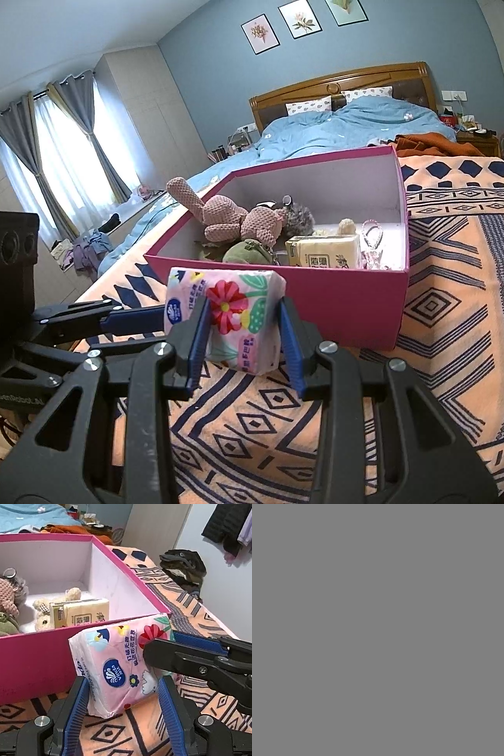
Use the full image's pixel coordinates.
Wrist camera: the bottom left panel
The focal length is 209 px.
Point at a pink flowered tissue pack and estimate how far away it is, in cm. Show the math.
Location: (120, 660)
Edges: (116, 623), (137, 702)
Apparent size = √((137 − 116)² + (702 − 623)²) = 82 px
True size ≈ 4.9 cm
Distance = focal length × true size / apparent size = 209 × 4.9 / 82 = 12.5 cm
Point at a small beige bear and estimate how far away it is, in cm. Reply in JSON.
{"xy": [42, 609], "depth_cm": 28.7}
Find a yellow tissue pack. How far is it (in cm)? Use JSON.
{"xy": [83, 609], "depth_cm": 24.2}
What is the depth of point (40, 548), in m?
0.324
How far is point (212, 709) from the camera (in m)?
0.275
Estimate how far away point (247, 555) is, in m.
1.248
